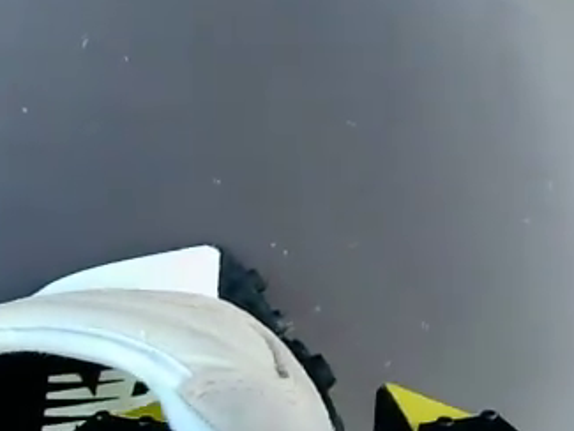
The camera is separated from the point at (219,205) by 0.157 m.
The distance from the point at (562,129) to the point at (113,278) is 0.326 m.
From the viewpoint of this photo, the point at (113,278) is 0.133 m away.
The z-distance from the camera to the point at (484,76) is 0.214 m.
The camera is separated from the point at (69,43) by 0.141 m.
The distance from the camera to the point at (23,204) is 0.131 m.
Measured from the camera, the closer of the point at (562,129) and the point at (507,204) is the point at (507,204).
